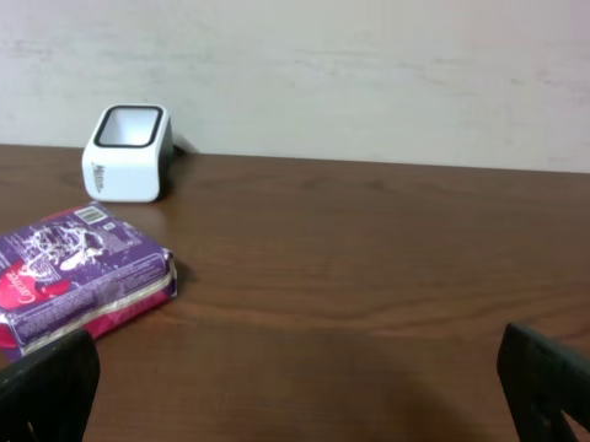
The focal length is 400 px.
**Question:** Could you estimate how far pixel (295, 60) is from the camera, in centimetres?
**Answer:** Approx. 55.2 centimetres

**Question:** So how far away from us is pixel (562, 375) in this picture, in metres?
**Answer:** Approx. 0.074 metres

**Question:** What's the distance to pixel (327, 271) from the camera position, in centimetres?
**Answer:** Approx. 38.5 centimetres

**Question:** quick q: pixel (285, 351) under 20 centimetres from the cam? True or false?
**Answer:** False

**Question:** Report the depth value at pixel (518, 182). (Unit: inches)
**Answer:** Approx. 22.9 inches

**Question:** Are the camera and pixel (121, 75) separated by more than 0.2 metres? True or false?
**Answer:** True

